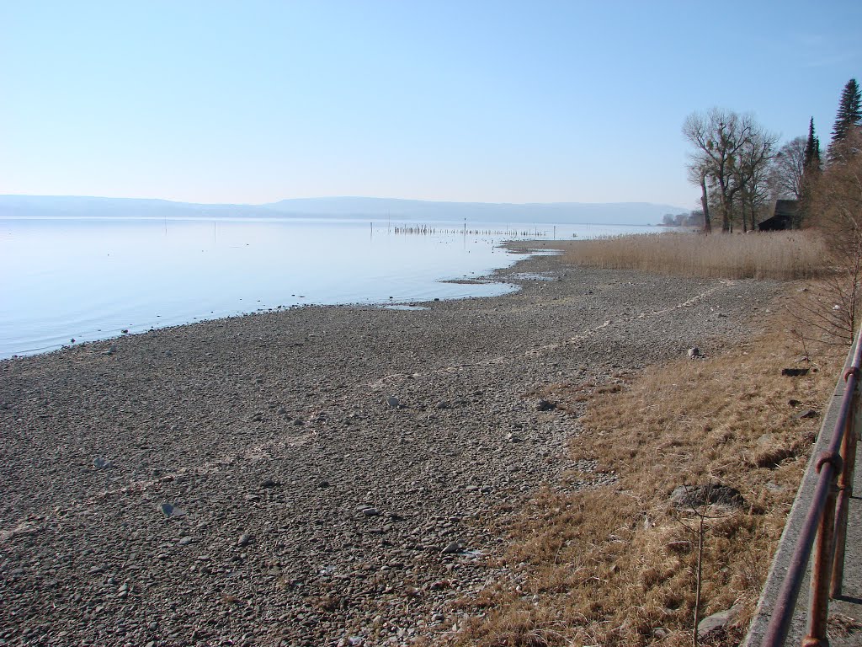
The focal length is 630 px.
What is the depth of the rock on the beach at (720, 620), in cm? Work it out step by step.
Endpoints: (697, 630), (742, 610)
Real size: about 27.6 cm
Size in the image = sqrt((742 - 697)^2 + (630 - 610)^2) = 49 px
Distance from the camera = focal length * real size / size in the image = 630 * 27.6 / 49 = 354.9 cm
